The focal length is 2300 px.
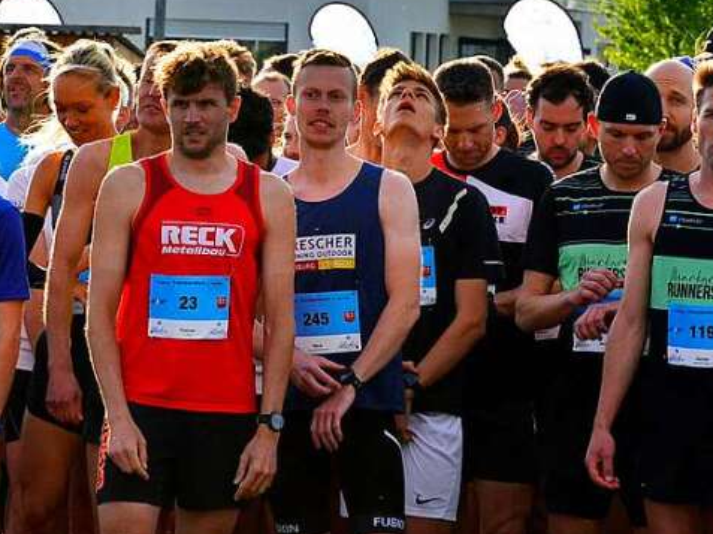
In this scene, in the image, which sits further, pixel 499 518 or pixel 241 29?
pixel 241 29

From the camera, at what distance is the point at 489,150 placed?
8.19m

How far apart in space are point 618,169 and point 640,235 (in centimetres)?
59

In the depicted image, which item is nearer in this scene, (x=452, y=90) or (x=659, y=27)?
(x=452, y=90)

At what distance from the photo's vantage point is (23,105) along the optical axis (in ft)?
30.2

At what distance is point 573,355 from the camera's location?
7688mm

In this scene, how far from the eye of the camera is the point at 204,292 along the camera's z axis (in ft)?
22.0

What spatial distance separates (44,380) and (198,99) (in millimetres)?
1558

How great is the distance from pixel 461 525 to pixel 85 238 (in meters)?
1.72

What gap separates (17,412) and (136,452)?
6.15 feet

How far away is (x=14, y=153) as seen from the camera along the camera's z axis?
9154 mm

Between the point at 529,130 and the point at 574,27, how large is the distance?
9535mm

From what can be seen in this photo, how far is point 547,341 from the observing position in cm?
797

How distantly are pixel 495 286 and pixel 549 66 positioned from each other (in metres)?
1.10

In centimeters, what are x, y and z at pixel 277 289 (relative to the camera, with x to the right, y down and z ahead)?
(-23, 7, 681)

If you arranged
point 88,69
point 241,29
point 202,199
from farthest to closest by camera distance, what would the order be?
1. point 241,29
2. point 88,69
3. point 202,199

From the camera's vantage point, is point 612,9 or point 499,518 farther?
point 612,9

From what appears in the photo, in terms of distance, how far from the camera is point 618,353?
7.12m

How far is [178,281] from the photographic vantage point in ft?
22.0

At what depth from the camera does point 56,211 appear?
809 cm

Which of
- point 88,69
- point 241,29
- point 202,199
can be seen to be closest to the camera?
point 202,199

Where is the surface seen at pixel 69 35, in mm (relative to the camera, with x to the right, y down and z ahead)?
(-2801, -2263, 22479)

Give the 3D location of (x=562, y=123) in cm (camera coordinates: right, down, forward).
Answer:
(74, -52, 841)
